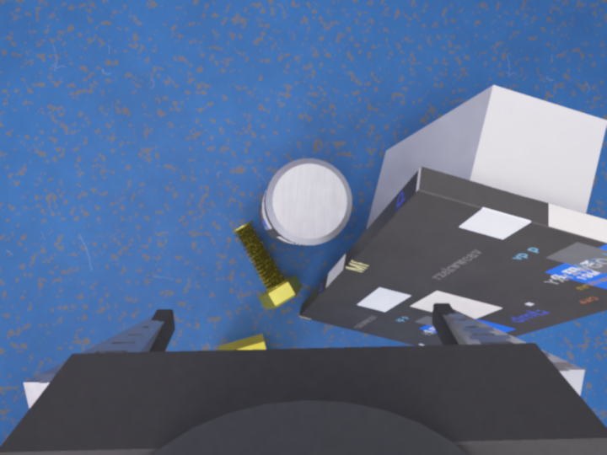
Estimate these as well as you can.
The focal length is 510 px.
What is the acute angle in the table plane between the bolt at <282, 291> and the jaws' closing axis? 61°
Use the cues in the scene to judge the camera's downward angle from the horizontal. 83°
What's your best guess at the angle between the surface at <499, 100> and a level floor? 0°
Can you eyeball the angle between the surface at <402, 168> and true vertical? 0°
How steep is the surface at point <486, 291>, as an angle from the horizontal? 69°
